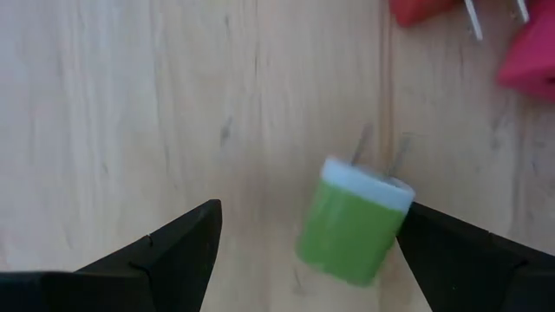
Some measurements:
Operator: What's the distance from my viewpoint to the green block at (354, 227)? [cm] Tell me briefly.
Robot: Somewhere near 8.7 cm.
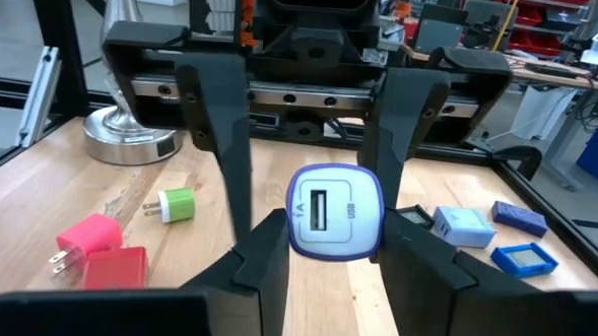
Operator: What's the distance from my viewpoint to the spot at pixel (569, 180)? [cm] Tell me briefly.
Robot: Somewhere near 229.1 cm.
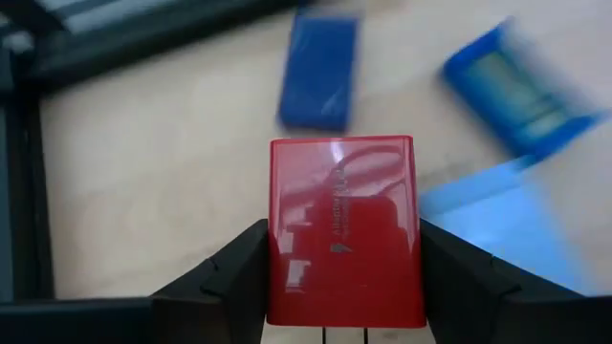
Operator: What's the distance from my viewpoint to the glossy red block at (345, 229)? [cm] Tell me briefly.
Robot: Somewhere near 8.9 cm.
